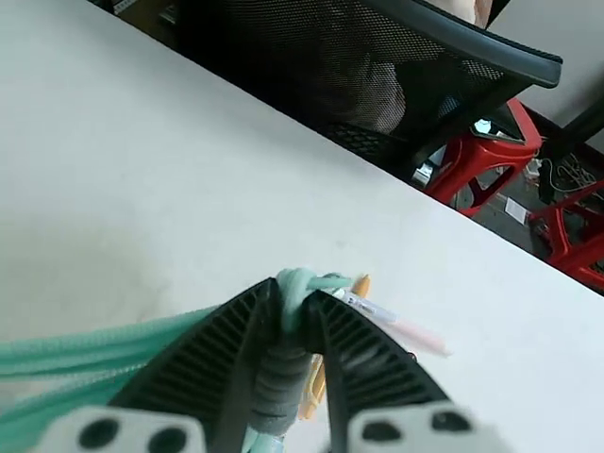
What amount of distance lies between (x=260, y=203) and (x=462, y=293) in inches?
9.27

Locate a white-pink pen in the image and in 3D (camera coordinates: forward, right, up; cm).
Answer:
(400, 326), at (40.0, 8.2, -9.3)

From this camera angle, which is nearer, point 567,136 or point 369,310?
point 369,310

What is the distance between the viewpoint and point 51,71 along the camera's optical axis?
0.376 meters

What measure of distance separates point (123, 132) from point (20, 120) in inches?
3.02

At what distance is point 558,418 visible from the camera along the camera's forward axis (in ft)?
1.431

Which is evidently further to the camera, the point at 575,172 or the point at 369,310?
the point at 575,172

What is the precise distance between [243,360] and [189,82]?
0.390m

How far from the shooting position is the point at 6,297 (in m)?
0.284

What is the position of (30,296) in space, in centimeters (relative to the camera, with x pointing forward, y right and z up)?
(29.0, -19.3, -4.8)

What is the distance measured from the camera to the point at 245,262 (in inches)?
14.43

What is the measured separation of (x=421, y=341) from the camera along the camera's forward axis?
40.4cm

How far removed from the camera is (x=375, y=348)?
0.333 ft

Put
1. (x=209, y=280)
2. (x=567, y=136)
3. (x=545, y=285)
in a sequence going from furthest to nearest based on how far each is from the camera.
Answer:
(x=567, y=136) > (x=545, y=285) > (x=209, y=280)

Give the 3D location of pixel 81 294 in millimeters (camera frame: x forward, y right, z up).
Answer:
(304, -165, -48)

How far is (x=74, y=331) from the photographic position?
292 millimetres

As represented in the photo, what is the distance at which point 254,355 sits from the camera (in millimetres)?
113

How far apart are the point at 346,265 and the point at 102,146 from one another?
240 millimetres

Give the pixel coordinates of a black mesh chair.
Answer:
(377, 76)

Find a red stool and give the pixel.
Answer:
[490,142]
